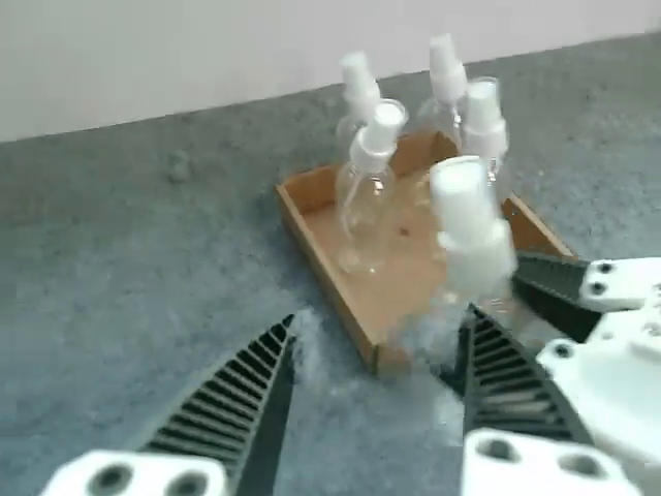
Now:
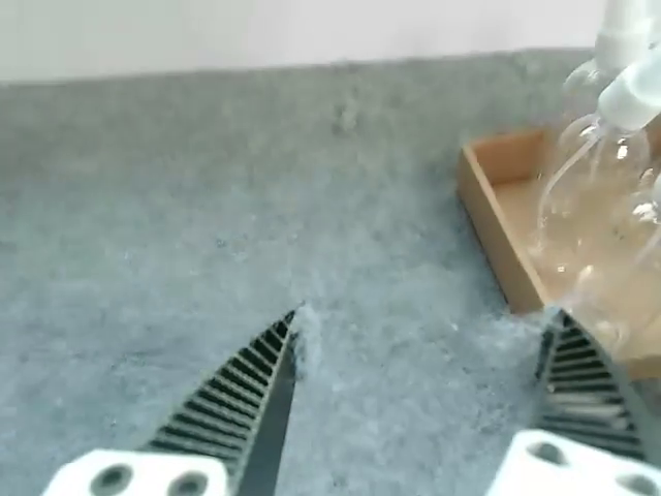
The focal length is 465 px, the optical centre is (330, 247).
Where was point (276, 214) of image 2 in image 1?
[128, 268]
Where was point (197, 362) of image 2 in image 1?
[77, 419]
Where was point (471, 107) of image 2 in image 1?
[287, 143]
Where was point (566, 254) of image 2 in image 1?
[370, 257]
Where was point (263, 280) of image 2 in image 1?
[126, 332]
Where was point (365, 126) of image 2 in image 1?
[198, 172]
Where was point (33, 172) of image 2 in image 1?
out of view
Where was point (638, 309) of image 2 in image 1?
[423, 289]
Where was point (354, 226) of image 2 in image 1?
[202, 266]
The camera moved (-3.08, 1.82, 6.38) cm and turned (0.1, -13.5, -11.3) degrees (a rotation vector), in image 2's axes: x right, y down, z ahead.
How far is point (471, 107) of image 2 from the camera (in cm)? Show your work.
Match in image 1: (287, 143)
Lens distortion: small
Corrected for the turn = (287, 143) rotated by (-0.1, 13.5, 11.3) degrees = (418, 147)
Shift in x = 418 - 471 = -53 px
Pixels from centre = 418 - 330 = 88 px
Depth = (focal length × move right - pixels from centre × move ahead) / shift = (465 × (-3.08) - 88 × 6.38) / (-53) = (-1432.2 - 561.44) / (-53) = -1993.64 / (-53) = 37.6 cm
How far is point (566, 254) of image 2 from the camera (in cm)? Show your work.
Match in image 1: (370, 257)
Lens distortion: small
Corrected for the turn = (370, 257) rotated by (-0.1, 13.5, 11.3) degrees = (481, 278)
Shift in x = 481 - 566 = -85 px
Pixels from centre = 481 - 330 = 151 px
Depth = (focal length × move right - pixels from centre × move ahead) / shift = (465 × (-3.08) - 151 × 6.38) / (-85) = (-1432.2 - 963.38) / (-85) = -2395.58 / (-85) = 28.2 cm
